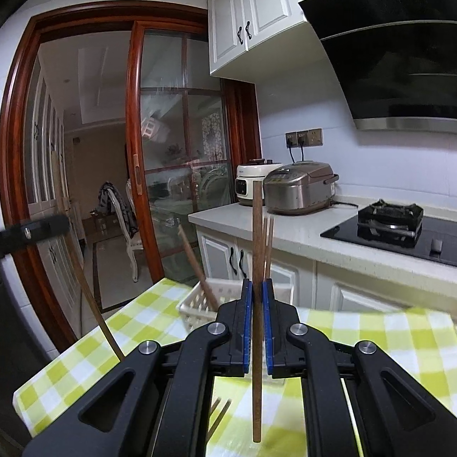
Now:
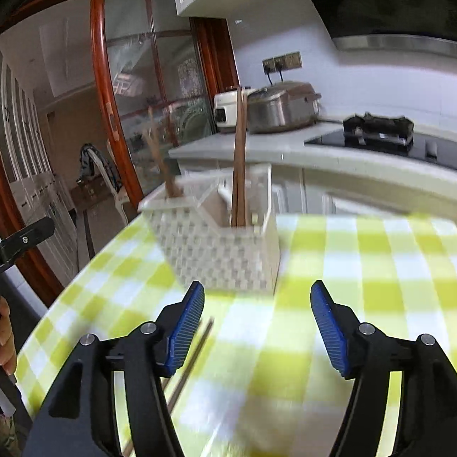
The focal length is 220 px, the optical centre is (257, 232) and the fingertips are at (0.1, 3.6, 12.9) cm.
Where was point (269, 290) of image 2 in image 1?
[280, 381]
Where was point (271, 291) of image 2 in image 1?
[281, 381]
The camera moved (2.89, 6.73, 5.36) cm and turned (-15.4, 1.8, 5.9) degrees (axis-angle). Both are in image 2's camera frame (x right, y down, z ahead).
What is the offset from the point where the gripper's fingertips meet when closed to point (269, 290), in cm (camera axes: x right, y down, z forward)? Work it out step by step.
Same point in image 1: (280, 381)
Lens distortion: too large to triangulate
Depth ≈ 27.4 cm
Right of the camera ≈ 1.6 cm
Down from the camera ≈ 7.5 cm
Offset = (right, down, depth) - fingertips = (1.6, 7.5, 27.4) - (0.1, 3.6, 12.9) = (1.5, 3.9, 14.5) cm
Between the fingers? no
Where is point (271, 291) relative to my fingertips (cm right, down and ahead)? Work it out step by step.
Same point in image 1: (281, 381)
Lens distortion: too large to triangulate
Depth ≈ 27.4 cm
Right of the camera ≈ 1.8 cm
Down from the camera ≈ 7.5 cm
Offset = (right, down, depth) - fingertips = (1.8, 7.5, 27.4) - (0.1, 3.6, 12.9) = (1.7, 3.9, 14.5) cm
Between the fingers? no
